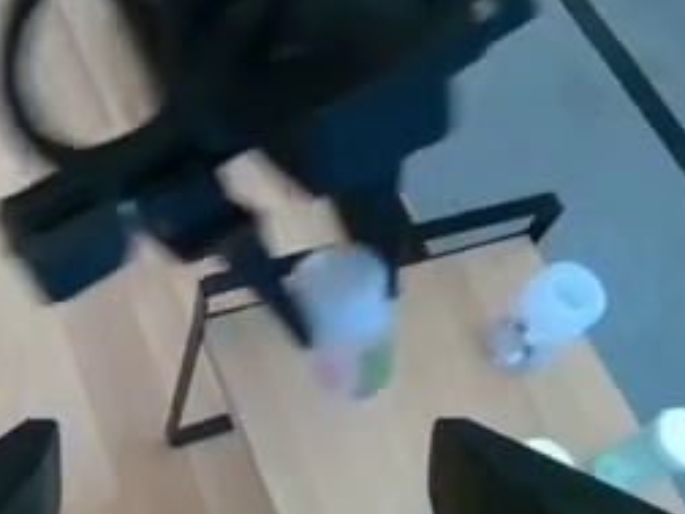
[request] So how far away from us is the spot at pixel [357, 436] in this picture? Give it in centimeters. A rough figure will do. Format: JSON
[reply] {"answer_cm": 43}
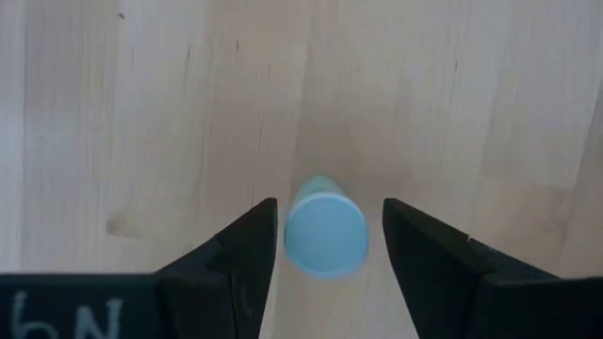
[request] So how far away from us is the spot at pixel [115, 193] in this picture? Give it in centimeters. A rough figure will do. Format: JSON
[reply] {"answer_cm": 16}
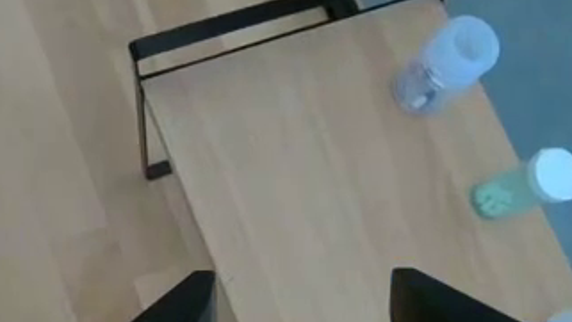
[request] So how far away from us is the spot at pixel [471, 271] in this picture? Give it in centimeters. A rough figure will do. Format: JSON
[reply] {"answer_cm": 33}
